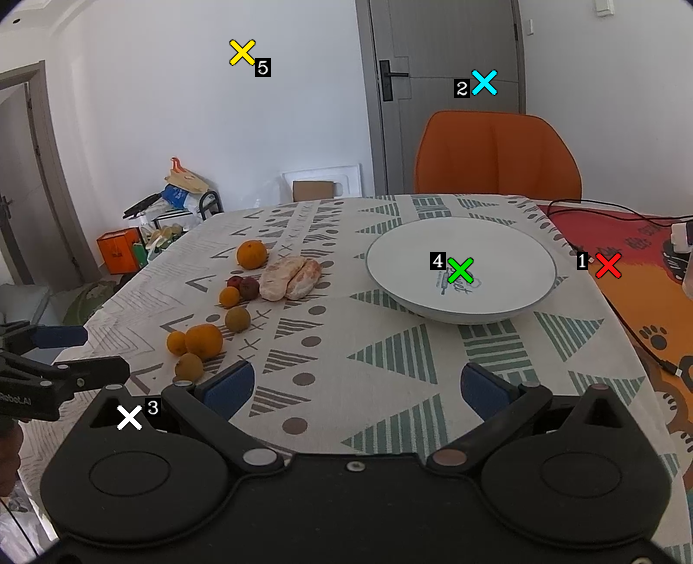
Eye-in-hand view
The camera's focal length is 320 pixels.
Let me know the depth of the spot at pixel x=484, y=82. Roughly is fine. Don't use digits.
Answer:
one hundred thirty-eight centimetres
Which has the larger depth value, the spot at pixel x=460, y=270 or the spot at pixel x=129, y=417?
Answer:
the spot at pixel x=460, y=270
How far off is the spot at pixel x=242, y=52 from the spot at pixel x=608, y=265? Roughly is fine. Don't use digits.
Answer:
one hundred ninety-four centimetres
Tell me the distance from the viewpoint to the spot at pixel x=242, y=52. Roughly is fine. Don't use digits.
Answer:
one hundred thirty-nine centimetres
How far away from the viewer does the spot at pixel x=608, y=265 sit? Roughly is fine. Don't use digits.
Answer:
thirty-six centimetres
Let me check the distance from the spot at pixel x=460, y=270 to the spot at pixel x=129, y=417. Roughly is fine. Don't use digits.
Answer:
thirty-six centimetres
